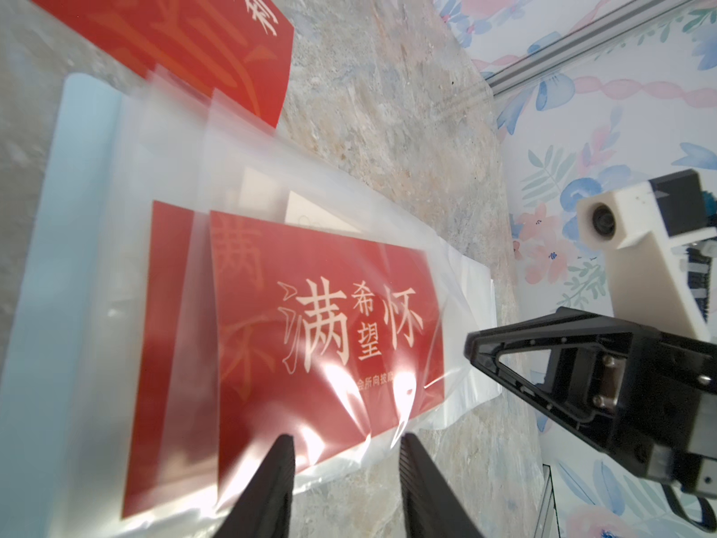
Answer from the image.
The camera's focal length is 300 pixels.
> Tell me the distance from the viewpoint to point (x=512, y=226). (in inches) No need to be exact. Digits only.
25
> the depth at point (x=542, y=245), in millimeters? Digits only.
602
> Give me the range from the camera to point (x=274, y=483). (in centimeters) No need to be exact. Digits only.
7
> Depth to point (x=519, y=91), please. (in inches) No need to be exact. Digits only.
24
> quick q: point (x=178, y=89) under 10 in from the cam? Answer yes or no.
Yes.
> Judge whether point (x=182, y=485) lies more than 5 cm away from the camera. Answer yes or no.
Yes.
